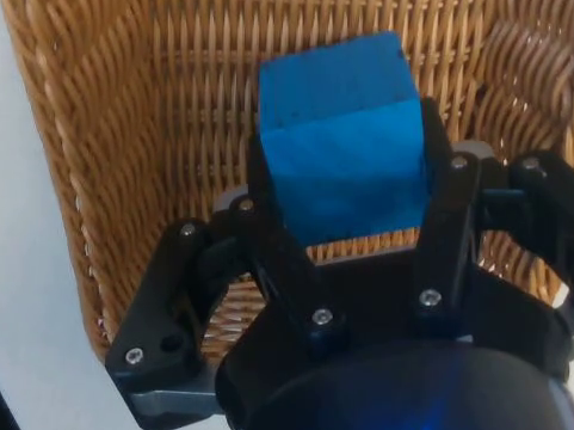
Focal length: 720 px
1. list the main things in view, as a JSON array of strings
["blue block", "wicker basket", "black robot gripper"]
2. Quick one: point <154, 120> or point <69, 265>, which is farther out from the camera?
point <69, 265>
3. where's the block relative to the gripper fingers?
Between the gripper fingers
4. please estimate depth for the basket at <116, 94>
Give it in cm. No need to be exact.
27 cm
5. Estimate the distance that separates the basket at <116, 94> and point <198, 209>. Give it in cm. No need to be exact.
7 cm
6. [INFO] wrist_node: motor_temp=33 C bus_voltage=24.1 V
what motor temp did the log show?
33 C
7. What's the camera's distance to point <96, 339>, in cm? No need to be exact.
31 cm
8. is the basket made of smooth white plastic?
No, the basket is woven from brown wicker.
